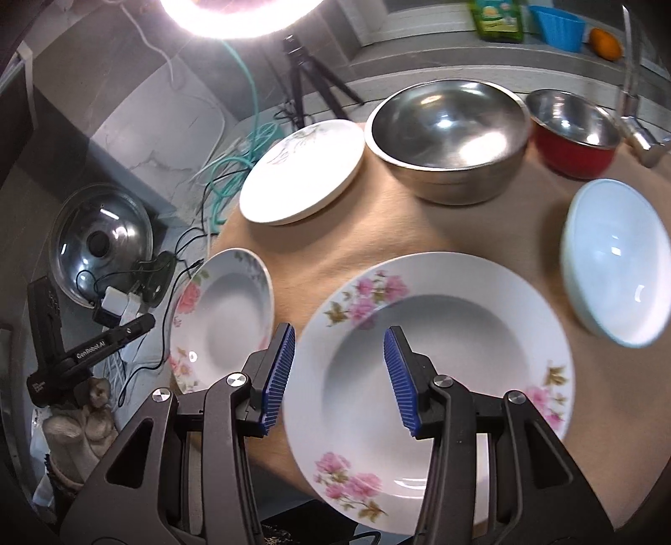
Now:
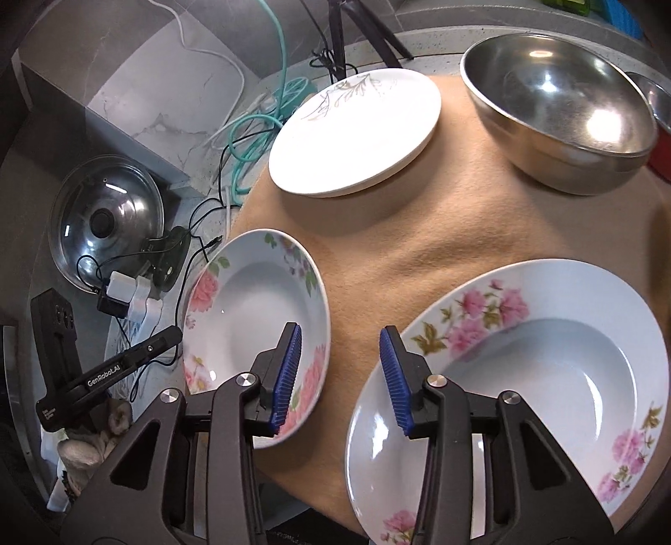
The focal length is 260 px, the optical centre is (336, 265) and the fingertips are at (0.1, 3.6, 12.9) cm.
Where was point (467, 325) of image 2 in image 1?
[361, 302]
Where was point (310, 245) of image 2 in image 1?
[268, 260]
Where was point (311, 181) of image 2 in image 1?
[269, 209]
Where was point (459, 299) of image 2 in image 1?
[355, 284]
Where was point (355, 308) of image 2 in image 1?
[296, 302]
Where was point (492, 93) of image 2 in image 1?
[393, 140]
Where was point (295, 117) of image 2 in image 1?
[263, 161]
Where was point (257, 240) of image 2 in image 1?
[229, 256]
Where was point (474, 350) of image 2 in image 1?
[370, 320]
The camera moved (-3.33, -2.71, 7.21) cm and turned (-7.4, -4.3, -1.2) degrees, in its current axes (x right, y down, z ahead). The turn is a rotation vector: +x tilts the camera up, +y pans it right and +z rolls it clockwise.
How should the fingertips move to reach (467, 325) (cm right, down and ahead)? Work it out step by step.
Same point in image 1: (361, 302)
Lens distortion: too large to triangulate
Estimated depth: about 11.6 cm
Right of the camera: about 6.5 cm
Down from the camera: about 3.0 cm
From the fingertips = (right, down, depth) - fingertips = (6.5, 3.0, 11.6) - (0.1, 3.6, 12.9) = (6.4, -0.6, -1.3) cm
Between the fingers? no
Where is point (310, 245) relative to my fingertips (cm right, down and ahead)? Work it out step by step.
Same point in image 1: (268, 260)
Lens distortion: too large to triangulate
Estimated depth: about 21.8 cm
Right of the camera = (x - centre x) * depth / focal length = (310 - 336) * 21.8 / 260 = -2.2 cm
Down from the camera = (y - centre y) * depth / focal length = (245 - 265) * 21.8 / 260 = -1.7 cm
From the fingertips = (right, down, depth) - fingertips = (-2.2, -1.7, 21.8) - (0.1, 3.6, 12.9) = (-2.3, -5.3, 8.9) cm
Between the fingers? no
